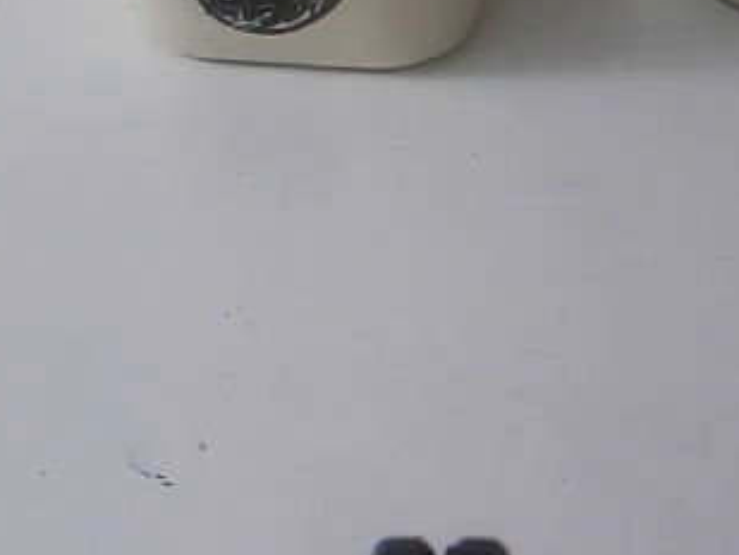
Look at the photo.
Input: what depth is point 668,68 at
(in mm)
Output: Estimated at 513mm.
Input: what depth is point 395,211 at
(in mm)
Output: Estimated at 430mm.
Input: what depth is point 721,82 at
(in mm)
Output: Estimated at 501mm.
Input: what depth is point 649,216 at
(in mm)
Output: Estimated at 425mm.
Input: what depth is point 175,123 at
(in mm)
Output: Estimated at 481mm.
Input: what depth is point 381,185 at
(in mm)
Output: Estimated at 444mm.
